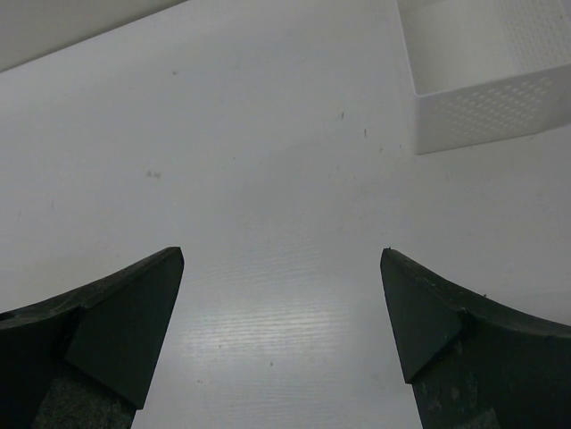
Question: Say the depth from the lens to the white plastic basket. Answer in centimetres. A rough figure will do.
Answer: Approximately 38 cm.

